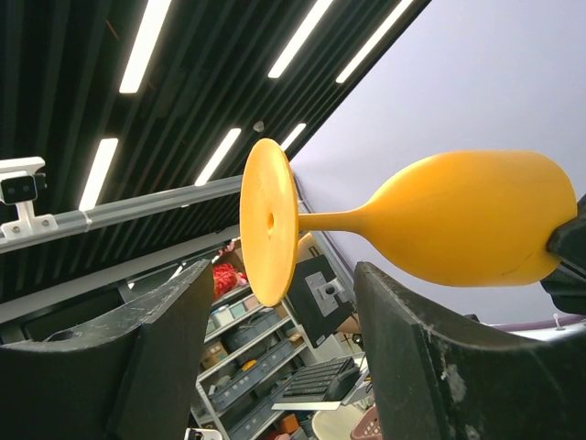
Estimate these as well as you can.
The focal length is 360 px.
extra depth of pixel (241, 61) over pixel (498, 73)	1.72 meters.
measured depth of pixel (56, 322)	3.41 meters.
pixel (553, 282) camera depth	0.32 meters.
pixel (95, 179) depth estimate	2.44 meters.
pixel (287, 247) camera depth	0.14 meters.
pixel (95, 179)–pixel (553, 282) distance	2.65 meters.
pixel (312, 122) depth from viewpoint	3.60 meters.
pixel (56, 322) to pixel (287, 247) dist	4.07 meters.
